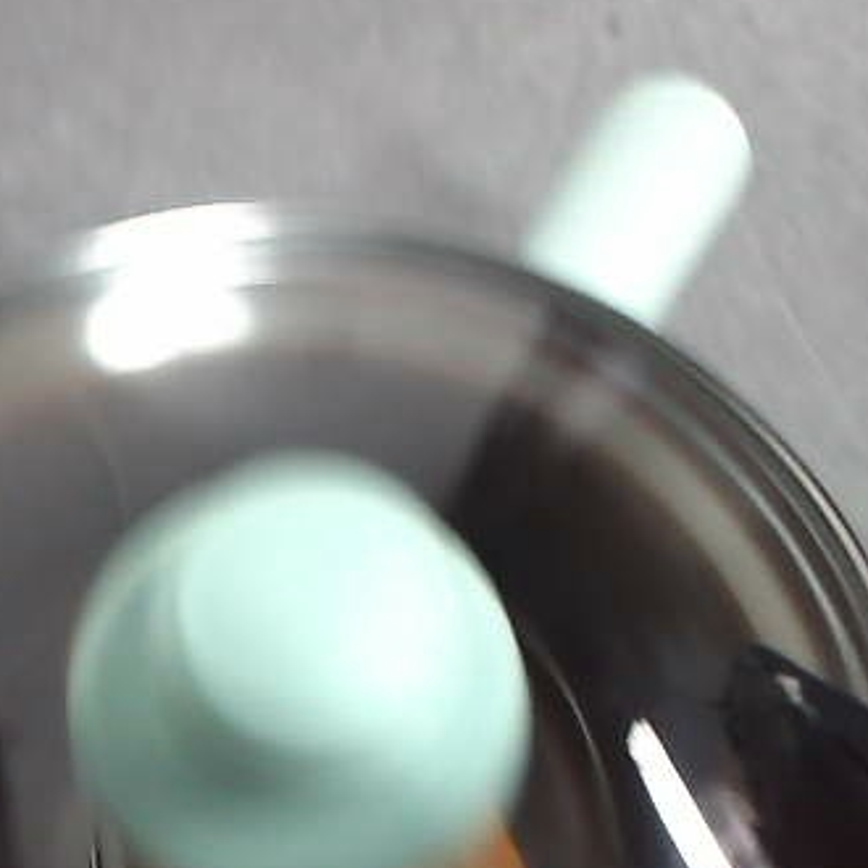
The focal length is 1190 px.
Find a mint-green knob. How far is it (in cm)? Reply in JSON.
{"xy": [298, 690], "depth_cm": 10.8}
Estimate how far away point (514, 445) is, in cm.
17.7
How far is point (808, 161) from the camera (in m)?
0.39
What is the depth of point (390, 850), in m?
0.12
